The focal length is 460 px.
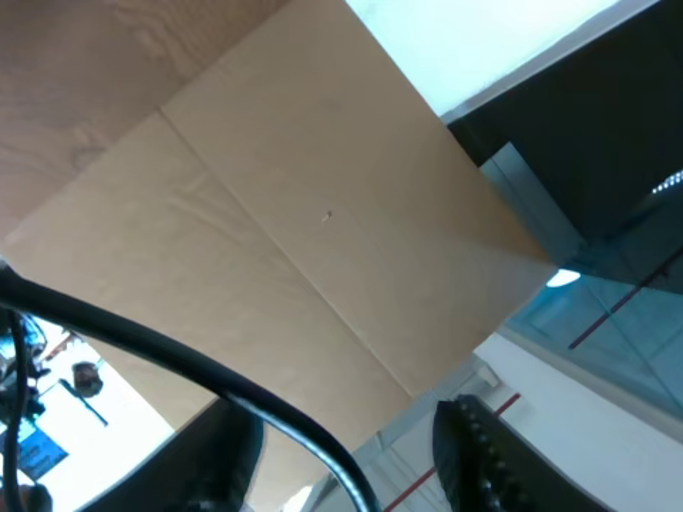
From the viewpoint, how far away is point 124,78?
695 mm

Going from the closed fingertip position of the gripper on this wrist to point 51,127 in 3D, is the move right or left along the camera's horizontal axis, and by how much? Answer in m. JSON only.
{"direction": "left", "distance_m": 0.417}

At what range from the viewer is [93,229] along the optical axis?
35.09 inches

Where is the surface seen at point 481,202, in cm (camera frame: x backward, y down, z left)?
(-96.4, -11.2, -29.4)

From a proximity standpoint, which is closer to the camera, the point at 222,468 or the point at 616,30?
the point at 222,468

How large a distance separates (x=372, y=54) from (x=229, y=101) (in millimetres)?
295

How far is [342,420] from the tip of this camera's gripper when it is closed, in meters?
0.932

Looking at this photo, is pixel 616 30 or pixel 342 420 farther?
pixel 342 420

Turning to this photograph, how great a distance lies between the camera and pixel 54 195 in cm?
88.0

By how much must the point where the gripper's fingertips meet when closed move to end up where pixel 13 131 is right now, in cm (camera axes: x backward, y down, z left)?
(-51.3, -19.7, 43.1)

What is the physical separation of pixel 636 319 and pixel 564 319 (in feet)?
1.329

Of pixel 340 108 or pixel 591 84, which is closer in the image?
pixel 591 84

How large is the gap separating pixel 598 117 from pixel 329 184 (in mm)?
480

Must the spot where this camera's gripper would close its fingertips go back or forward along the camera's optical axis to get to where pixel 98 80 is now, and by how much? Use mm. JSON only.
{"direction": "forward", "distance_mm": 556}

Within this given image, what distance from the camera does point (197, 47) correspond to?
0.779 metres

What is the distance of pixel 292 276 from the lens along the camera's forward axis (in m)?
0.932

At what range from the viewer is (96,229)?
0.892m

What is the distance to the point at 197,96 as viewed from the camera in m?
0.886

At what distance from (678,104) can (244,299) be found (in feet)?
2.527

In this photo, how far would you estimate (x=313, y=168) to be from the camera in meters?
0.919

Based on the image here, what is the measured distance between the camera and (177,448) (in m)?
0.069

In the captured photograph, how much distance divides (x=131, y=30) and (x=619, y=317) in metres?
2.589

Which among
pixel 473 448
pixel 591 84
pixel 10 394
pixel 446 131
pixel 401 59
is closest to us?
pixel 473 448

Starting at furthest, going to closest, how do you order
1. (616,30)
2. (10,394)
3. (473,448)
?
1. (10,394)
2. (616,30)
3. (473,448)

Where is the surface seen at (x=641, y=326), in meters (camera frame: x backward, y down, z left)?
(-2.268, 0.352, -1.497)

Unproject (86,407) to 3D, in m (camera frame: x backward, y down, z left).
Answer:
(-2.687, 0.881, 1.482)

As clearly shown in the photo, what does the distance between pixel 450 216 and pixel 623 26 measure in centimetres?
47.2
